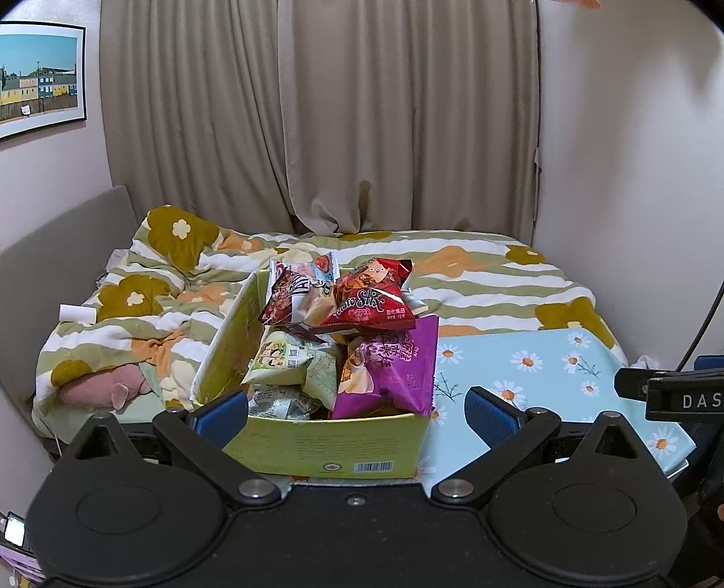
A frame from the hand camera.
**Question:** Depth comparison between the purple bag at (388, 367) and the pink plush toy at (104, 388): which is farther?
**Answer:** pink plush toy

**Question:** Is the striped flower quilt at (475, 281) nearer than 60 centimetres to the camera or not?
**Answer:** No

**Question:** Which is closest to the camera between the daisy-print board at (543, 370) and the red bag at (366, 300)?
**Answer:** red bag

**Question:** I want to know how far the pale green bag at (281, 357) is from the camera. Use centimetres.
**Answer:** 35.1

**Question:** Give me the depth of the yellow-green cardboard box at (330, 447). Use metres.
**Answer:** 0.316

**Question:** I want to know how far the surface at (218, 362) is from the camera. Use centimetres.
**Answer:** 37.8

